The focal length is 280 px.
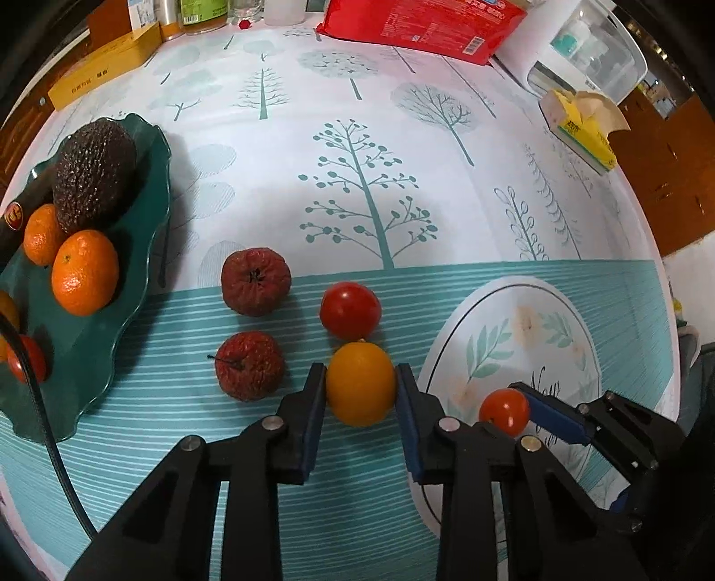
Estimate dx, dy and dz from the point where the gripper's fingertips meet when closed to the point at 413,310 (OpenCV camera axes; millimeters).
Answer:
(31, -31, 17)

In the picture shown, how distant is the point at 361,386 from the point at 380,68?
1.008ft

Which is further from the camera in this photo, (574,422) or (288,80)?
(288,80)

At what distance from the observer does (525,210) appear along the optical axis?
19.4cm

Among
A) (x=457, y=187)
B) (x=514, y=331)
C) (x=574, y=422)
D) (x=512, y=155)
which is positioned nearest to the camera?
(x=574, y=422)

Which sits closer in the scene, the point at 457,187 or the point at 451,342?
the point at 451,342

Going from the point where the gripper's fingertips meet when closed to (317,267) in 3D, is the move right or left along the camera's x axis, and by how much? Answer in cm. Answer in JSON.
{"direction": "left", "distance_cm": 2.0}

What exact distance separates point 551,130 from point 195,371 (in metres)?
0.49

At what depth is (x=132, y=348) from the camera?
109 mm

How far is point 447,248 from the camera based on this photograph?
16.3 centimetres

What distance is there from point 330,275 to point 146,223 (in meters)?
0.11

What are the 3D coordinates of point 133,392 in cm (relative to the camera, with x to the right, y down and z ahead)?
(-11.7, 4.7, 10.3)

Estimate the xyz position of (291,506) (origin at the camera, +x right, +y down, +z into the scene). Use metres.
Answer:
(-0.032, 0.101, 0.107)

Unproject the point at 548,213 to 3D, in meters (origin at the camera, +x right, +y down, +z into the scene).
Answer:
(0.182, -0.085, 0.203)

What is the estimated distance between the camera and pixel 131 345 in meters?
0.11

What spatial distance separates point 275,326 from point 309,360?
0.02 meters

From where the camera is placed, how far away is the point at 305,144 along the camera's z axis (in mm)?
163

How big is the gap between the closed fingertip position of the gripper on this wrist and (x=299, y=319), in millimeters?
38

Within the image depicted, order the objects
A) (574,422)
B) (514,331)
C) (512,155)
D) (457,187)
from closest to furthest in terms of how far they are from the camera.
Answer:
(574,422), (514,331), (457,187), (512,155)

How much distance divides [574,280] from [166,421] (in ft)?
1.03

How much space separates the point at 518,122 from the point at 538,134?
3.5 cm

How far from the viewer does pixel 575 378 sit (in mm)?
163

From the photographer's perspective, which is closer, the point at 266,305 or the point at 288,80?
the point at 266,305

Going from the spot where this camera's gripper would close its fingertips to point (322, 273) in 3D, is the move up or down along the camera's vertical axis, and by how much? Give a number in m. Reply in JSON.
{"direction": "up", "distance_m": 0.050}

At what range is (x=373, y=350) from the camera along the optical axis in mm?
111

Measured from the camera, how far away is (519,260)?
17.6cm

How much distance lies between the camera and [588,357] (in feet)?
0.57
